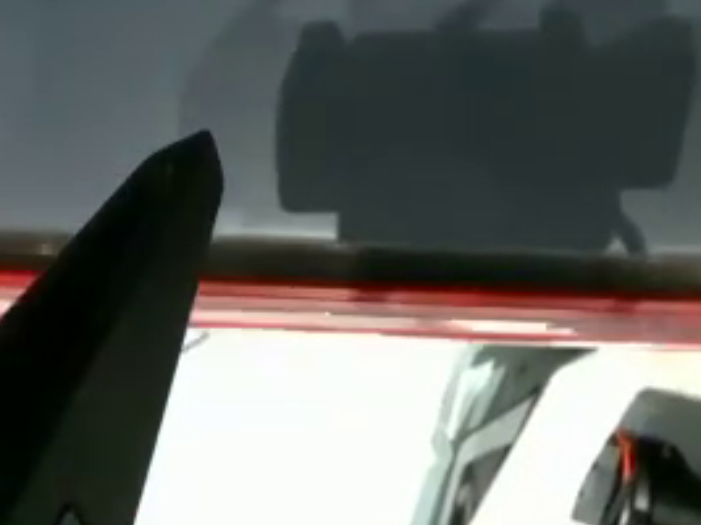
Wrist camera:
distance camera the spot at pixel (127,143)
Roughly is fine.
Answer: Around 19 centimetres
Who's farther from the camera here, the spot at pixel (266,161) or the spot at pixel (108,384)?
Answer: The spot at pixel (266,161)
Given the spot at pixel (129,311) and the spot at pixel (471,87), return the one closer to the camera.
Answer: The spot at pixel (129,311)
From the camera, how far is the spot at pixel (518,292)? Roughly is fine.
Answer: Around 19 centimetres
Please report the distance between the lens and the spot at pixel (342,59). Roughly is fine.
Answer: Around 18 centimetres
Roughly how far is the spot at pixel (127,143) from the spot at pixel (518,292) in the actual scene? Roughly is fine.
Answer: Around 9 centimetres
